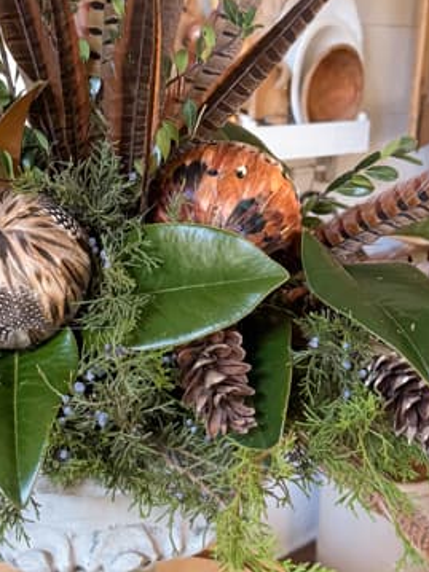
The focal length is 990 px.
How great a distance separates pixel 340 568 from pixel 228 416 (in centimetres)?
178

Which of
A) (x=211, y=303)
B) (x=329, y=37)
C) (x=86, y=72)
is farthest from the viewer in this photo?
(x=329, y=37)

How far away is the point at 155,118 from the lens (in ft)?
2.08

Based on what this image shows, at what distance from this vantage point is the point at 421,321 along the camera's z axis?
554mm

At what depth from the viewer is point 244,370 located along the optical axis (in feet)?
1.94

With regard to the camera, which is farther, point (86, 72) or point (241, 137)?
point (241, 137)

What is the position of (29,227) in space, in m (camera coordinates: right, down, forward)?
(-0.11, -0.03, 0.58)

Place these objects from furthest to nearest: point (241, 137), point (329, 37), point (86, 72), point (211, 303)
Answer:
point (329, 37) > point (241, 137) > point (86, 72) > point (211, 303)

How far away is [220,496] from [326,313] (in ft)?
0.44

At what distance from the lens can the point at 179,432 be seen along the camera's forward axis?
2.08ft

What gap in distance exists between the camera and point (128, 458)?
2.05 feet

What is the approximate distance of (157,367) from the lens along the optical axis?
601 millimetres

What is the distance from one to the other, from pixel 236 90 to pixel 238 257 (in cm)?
16

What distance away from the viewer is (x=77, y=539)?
714 mm

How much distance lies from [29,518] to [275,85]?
5.24 feet

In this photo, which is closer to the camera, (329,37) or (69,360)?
(69,360)

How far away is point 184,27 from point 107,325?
1.37 m

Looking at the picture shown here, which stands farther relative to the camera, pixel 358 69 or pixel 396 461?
pixel 358 69

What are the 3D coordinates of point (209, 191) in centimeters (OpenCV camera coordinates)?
(0, -6, 64)

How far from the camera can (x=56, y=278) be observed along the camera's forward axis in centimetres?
58

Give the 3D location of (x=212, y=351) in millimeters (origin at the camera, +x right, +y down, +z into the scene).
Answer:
(-1, 39, 601)

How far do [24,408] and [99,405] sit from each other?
2.0 inches

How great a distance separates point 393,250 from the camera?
748 mm
